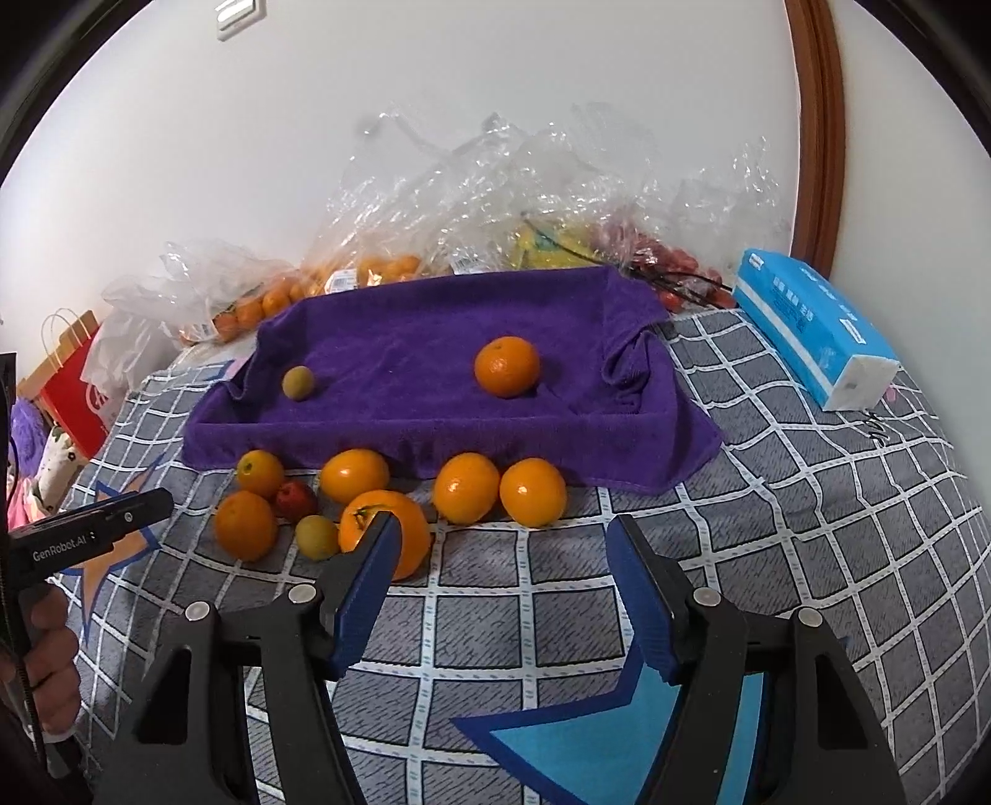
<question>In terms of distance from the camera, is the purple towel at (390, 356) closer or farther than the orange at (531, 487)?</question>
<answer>farther</answer>
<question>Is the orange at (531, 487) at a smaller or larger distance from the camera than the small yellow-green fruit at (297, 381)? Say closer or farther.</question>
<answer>closer</answer>
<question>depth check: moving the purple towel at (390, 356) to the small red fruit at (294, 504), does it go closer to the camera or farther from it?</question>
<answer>closer</answer>
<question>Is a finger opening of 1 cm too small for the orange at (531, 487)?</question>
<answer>yes</answer>
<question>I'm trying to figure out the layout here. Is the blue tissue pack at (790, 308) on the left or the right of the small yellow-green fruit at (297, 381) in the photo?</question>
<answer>right</answer>
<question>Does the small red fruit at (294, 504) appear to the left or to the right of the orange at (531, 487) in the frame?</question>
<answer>left</answer>
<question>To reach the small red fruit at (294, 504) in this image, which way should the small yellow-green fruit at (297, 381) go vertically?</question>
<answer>down</answer>
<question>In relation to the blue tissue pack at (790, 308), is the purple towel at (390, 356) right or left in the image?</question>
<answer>left</answer>
